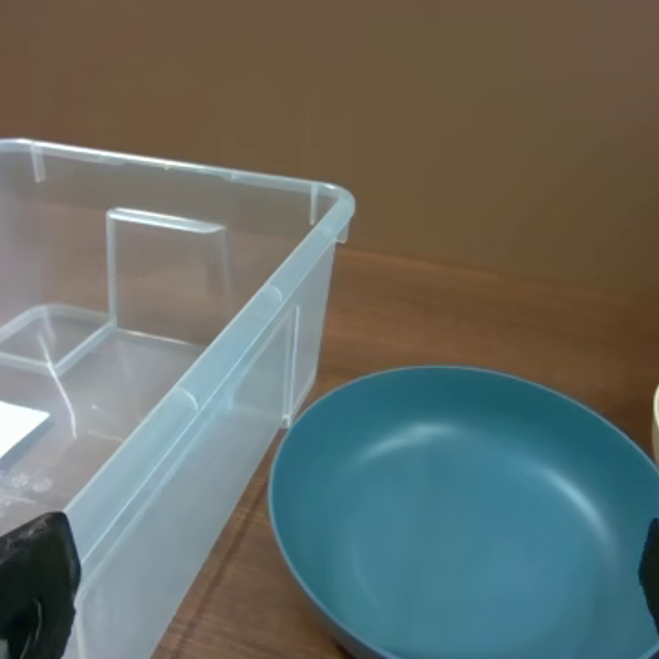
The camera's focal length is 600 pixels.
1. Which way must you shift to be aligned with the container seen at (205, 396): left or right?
Left.
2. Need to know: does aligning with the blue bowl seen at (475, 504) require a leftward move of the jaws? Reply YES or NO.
NO.
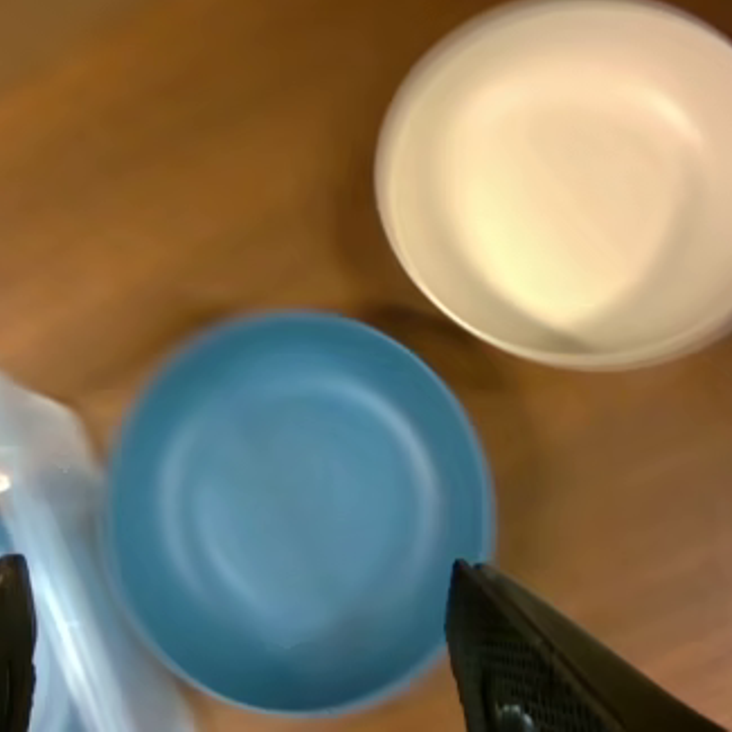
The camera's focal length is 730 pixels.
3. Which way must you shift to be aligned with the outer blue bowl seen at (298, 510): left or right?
Right.
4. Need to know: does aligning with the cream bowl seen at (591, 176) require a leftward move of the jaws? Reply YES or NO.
NO.
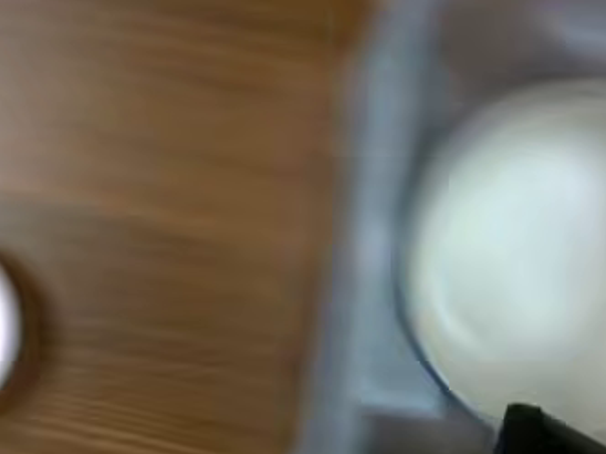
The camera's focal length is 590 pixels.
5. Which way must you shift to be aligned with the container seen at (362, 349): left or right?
Right.
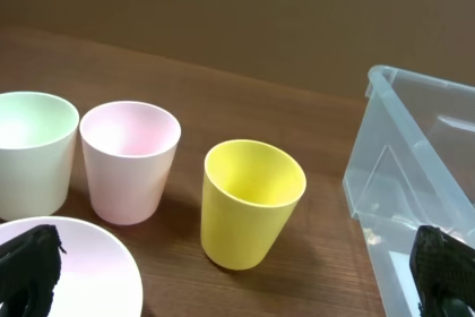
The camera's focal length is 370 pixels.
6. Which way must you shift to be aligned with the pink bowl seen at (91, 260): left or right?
Left.
